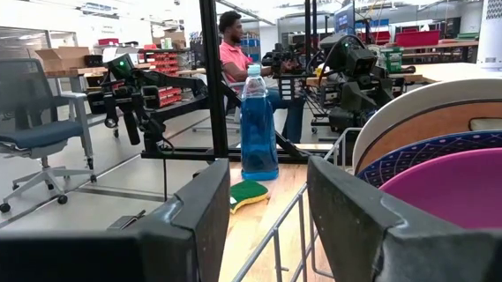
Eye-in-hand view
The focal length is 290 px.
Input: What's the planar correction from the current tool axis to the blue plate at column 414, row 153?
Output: 111 mm right; 34 mm down.
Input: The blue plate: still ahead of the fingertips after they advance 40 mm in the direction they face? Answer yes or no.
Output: Yes.
